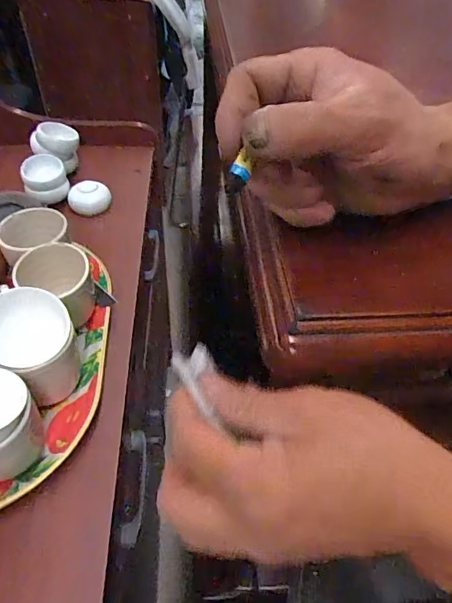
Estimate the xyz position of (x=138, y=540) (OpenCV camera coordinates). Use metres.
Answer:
(-0.091, 0.249, 0.463)

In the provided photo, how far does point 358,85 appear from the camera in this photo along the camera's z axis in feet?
0.710

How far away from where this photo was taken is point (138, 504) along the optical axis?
0.484 metres

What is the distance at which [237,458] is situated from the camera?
196 mm

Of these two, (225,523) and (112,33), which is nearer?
(225,523)

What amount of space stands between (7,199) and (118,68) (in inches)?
40.57

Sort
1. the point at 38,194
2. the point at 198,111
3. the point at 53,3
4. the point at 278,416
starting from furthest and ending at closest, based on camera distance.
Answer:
the point at 198,111 > the point at 53,3 > the point at 38,194 > the point at 278,416

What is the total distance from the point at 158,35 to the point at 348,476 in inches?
56.25

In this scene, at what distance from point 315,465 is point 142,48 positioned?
1481 millimetres

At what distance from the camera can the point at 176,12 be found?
124.7 cm

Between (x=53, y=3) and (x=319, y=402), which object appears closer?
(x=319, y=402)

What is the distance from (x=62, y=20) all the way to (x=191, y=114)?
1.501 ft

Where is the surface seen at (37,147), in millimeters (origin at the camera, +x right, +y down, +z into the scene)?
(-290, -237, 682)

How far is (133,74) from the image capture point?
1.445 meters

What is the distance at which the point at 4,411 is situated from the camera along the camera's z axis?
0.380 metres

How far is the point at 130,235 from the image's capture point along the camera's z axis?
74.4 centimetres

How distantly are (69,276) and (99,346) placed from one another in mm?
101

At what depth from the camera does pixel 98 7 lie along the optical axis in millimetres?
1262

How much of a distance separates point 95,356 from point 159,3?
1.123 m

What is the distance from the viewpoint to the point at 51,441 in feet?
1.402

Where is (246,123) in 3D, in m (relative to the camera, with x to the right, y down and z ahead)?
(0.010, -0.086, 0.214)

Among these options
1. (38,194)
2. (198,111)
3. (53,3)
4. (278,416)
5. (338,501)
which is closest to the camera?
(338,501)

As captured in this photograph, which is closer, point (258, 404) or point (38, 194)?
point (258, 404)
